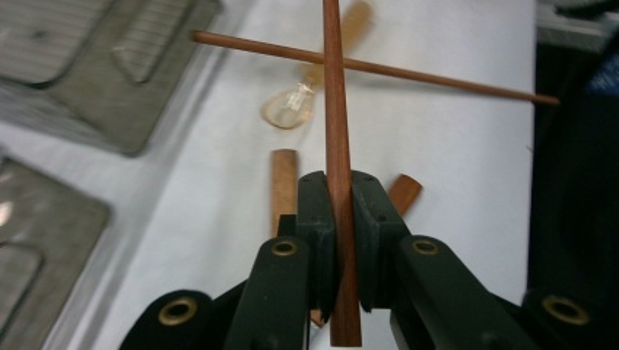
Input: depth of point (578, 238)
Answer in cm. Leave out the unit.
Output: 21.6
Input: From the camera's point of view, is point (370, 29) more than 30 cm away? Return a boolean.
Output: False
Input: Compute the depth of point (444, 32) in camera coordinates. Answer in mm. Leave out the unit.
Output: 240
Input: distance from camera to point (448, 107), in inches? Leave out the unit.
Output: 8.5
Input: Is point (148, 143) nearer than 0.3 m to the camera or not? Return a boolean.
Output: True
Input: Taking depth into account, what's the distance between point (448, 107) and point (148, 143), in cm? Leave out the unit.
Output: 20.4
